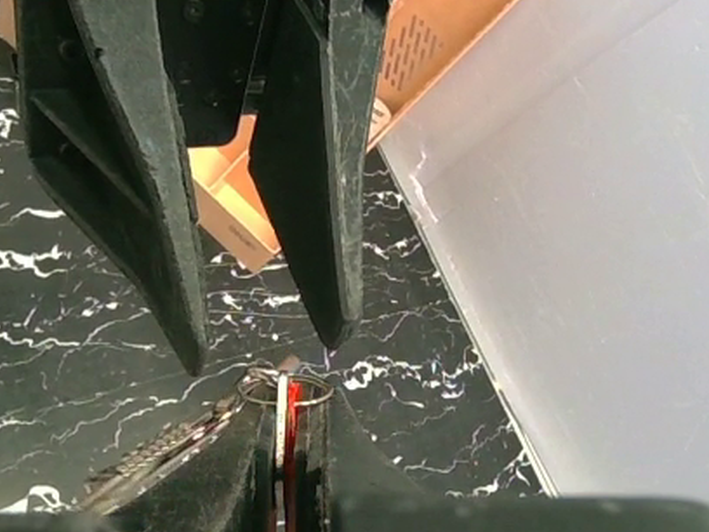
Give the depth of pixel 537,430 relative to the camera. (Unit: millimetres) about 782 mm
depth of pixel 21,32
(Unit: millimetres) about 157 mm
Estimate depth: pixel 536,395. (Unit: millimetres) about 787 mm
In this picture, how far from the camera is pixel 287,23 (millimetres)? about 176 mm
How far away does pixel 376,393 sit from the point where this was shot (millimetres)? about 679 mm
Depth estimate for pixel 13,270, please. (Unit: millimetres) about 525 mm
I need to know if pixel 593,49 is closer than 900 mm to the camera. yes
